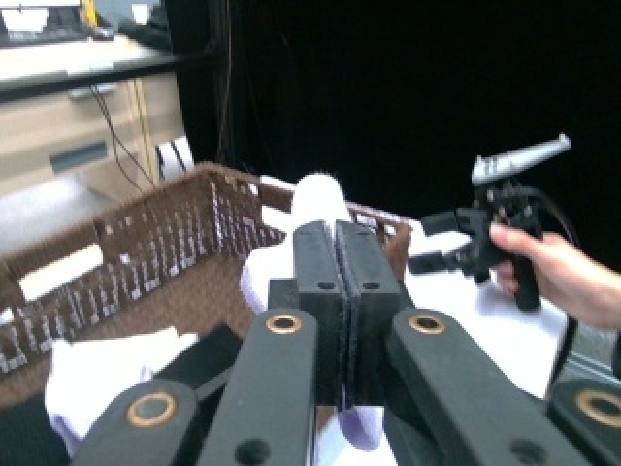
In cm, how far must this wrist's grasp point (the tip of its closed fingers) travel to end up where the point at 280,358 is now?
5.2

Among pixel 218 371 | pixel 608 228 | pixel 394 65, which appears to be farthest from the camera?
pixel 394 65

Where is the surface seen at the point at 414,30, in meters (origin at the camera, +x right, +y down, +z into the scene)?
(0.306, -0.602, 1.263)

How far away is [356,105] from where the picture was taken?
149.8cm

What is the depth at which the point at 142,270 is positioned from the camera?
17.81 inches

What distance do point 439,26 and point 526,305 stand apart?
3.340 ft

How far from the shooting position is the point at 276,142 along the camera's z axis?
1.821 metres

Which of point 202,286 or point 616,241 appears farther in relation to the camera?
point 616,241

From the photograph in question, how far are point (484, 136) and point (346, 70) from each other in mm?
521

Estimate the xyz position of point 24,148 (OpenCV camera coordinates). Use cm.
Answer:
(-97.5, -28.8, 137.3)

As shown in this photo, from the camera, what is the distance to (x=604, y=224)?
1.133 metres

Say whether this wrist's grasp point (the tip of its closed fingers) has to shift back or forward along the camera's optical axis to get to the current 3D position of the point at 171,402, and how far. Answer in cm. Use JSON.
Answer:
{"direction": "back", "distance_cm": 5.9}

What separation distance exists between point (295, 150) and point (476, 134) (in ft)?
2.440

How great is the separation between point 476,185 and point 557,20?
868 mm

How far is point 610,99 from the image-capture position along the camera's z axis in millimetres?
1019

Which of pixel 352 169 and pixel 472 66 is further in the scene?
pixel 352 169

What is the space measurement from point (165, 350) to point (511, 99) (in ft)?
3.765

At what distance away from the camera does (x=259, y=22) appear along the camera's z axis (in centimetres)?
154.0

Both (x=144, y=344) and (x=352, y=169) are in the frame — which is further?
(x=352, y=169)

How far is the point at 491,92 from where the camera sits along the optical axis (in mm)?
1192

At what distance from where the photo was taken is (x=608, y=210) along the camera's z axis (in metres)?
1.113

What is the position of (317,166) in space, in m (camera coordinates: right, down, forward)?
(0.025, -0.273, 1.728)

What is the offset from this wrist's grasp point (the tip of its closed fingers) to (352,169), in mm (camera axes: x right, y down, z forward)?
(153, -249, 1511)

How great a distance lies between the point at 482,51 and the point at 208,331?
112.7cm

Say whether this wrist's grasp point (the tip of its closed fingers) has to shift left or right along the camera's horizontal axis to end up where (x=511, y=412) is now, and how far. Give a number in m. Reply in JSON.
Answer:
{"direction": "right", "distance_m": 0.022}

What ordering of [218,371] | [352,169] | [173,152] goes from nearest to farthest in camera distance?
[218,371]
[352,169]
[173,152]

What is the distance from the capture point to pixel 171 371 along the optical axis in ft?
1.108
